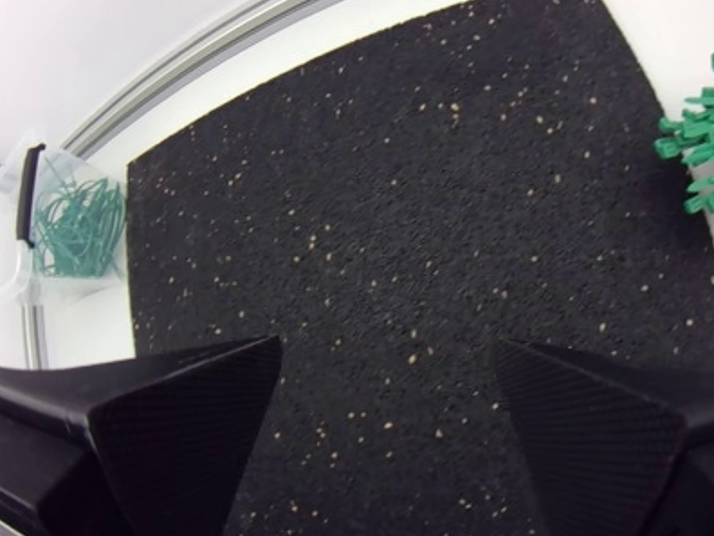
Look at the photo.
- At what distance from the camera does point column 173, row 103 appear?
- 19.3in
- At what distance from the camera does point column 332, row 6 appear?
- 15.6in
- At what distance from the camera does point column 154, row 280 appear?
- 17.4in
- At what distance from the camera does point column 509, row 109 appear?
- 11.6in
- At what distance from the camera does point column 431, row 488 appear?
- 11.5in
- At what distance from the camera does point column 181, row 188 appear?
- 17.2in
